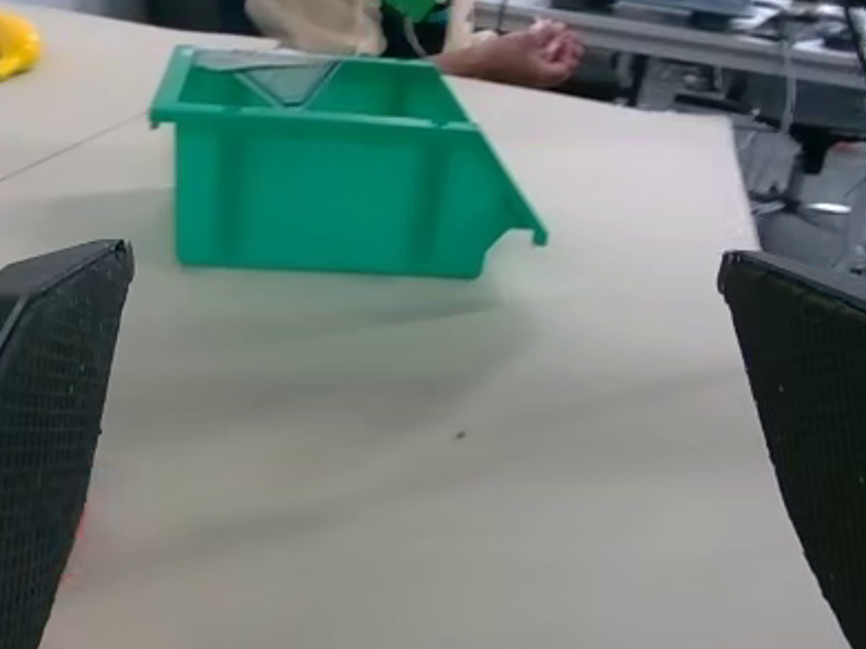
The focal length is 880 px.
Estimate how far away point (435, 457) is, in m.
0.288
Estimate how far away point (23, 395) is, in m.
0.071
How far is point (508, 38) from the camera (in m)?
1.066
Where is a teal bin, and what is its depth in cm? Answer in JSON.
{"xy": [399, 162], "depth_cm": 36.2}
